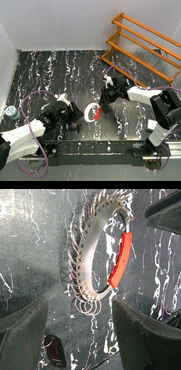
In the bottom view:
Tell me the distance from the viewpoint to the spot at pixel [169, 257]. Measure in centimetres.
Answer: 35 cm
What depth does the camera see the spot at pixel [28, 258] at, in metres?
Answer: 0.15 m
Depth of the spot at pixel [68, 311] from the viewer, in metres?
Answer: 0.19 m
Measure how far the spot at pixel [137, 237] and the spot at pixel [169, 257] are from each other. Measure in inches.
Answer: 5 in
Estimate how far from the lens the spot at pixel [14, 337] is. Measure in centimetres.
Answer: 7 cm
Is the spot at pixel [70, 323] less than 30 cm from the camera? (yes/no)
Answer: yes
